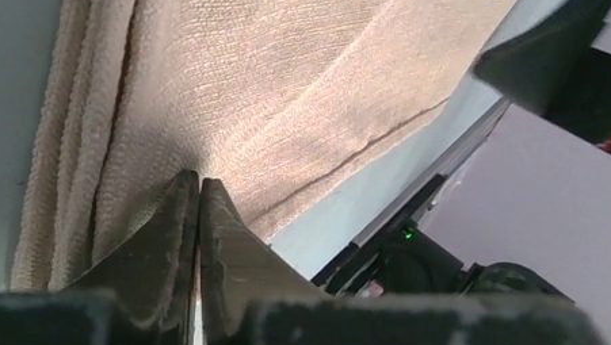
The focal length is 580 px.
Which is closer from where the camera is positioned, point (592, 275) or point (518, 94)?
point (518, 94)

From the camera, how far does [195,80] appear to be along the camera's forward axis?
0.383 feet

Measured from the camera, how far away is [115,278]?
0.263ft

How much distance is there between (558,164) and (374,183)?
18.83 inches

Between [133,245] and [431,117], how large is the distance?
253mm

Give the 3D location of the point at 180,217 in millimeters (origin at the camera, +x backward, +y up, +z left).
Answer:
(-109, -8, 24)

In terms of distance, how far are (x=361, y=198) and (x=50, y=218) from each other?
0.905ft

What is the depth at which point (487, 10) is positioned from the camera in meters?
0.28

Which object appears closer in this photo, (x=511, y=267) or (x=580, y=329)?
(x=580, y=329)

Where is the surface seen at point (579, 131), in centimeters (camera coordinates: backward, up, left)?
(-36.3, 2.5, -15.4)

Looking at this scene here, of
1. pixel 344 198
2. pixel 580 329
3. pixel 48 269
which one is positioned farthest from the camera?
pixel 344 198

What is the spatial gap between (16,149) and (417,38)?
17.0 centimetres

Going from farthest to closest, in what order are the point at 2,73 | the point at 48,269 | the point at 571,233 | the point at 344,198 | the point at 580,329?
the point at 571,233 > the point at 344,198 > the point at 48,269 > the point at 2,73 > the point at 580,329

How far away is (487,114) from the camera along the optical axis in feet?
2.14

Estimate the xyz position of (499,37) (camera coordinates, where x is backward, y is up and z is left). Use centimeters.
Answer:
(-38.2, 8.6, -11.9)

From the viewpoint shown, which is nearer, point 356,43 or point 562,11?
point 356,43

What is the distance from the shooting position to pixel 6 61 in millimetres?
76

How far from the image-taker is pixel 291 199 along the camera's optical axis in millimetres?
213

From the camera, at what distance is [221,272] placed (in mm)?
85

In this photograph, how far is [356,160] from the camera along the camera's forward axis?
0.25m

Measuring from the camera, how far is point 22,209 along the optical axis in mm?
101

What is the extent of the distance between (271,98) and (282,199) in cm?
6.2

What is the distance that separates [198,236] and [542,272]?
0.81 m
